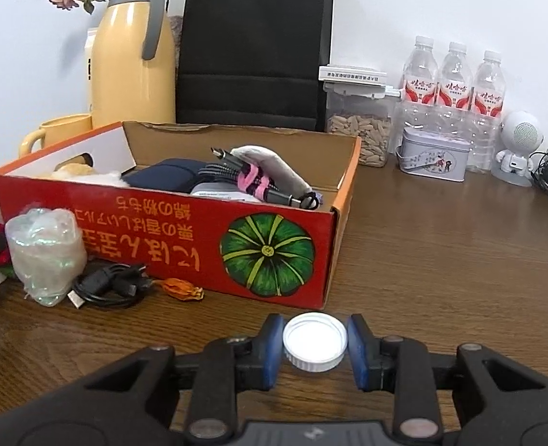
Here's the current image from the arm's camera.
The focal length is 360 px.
Determine the distance from the spot at x=372, y=220 to the spot at x=108, y=181. [cm]
Approximately 25.6 centimeters.

At what distance from the camera does the spot at x=98, y=67 appear in cm?
Approximately 45.8 centimeters.

67 centimeters: is the spot at x=442, y=165 farther than that from the camera? Yes or no?
No.

Need depth of the spot at x=9, y=180 from the camera. [cm]
Approximately 25.7 centimeters.

How far is the spot at x=108, y=181 from where the picture was taken in cm?
Approximately 28.4 centimeters.

Is the spot at x=422, y=119 farther from the camera than the spot at x=213, y=415, or is it the other way around?
The spot at x=422, y=119.

What's the range from the camera to the spot at x=372, y=220 in cm?
Approximately 35.7 centimeters.

